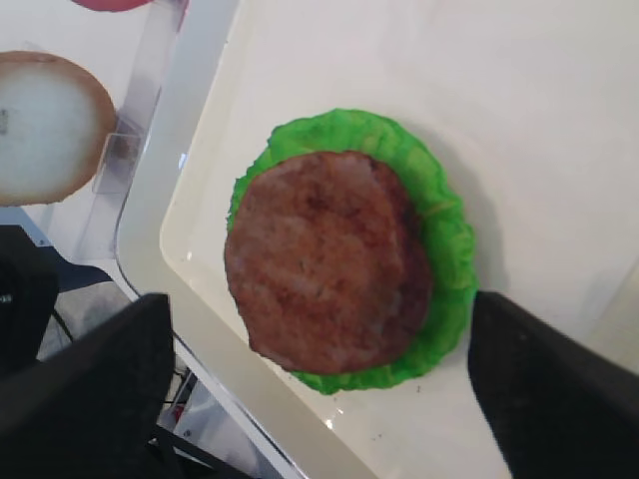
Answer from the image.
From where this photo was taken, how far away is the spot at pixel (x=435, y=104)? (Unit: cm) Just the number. 20.0
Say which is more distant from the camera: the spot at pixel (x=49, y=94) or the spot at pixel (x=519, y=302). spot at pixel (x=49, y=94)
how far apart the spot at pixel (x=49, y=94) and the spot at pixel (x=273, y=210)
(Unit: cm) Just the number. 17.8
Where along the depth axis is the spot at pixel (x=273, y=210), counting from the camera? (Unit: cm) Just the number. 18.7
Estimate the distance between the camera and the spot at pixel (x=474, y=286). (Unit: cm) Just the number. 17.4
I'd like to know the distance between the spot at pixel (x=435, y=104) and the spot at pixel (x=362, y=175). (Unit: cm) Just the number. 5.3
